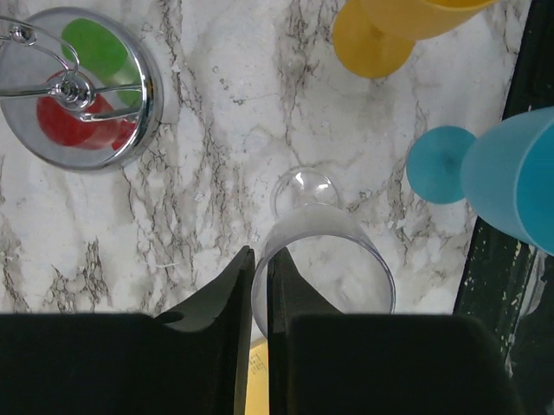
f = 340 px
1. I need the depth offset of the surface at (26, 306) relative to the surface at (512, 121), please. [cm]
16.9 centimetres.
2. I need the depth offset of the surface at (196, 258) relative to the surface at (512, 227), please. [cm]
16.7 centimetres.
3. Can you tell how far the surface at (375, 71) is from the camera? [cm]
31.0 centimetres.
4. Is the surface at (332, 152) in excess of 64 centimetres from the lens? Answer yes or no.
No.
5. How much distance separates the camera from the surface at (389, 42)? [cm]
30.3 centimetres.
